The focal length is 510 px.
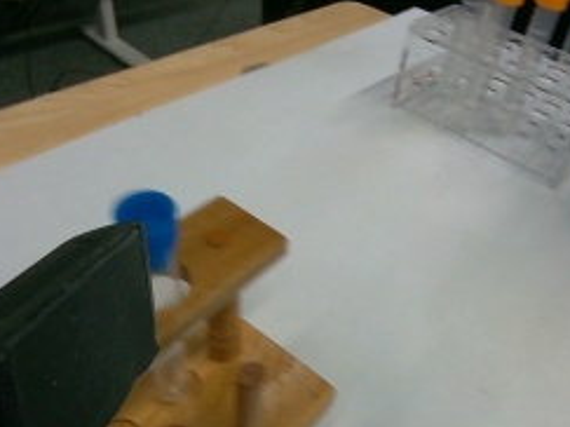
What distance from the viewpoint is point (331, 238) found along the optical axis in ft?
1.023

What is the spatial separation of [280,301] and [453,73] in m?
0.236

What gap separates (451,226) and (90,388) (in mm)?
288

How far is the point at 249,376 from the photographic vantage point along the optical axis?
0.527 ft

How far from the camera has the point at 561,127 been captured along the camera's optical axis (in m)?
0.339

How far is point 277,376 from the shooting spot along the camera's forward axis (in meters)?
0.223

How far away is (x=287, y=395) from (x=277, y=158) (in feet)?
0.630

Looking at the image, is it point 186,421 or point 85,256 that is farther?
point 186,421

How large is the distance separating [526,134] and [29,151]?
0.366 metres

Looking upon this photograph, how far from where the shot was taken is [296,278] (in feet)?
0.936

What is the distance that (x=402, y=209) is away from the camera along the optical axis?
33.5cm

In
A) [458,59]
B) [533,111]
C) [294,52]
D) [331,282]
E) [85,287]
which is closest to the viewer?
[85,287]

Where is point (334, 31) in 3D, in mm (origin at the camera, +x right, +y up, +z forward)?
(59, 212, 595)

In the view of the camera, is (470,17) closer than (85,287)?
No

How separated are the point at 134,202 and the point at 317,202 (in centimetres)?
20.3

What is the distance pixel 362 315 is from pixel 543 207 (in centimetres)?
17.4

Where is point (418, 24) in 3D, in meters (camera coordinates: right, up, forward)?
(0.105, 0.147, 0.390)

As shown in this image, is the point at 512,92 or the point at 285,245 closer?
the point at 285,245

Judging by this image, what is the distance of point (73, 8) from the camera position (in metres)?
2.033

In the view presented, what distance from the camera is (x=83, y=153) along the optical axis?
35.7 centimetres

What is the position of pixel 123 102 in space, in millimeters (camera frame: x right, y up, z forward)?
(-133, 93, 447)

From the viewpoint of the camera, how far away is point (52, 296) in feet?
0.214

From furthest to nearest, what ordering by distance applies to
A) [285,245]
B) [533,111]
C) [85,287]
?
[533,111] > [285,245] > [85,287]
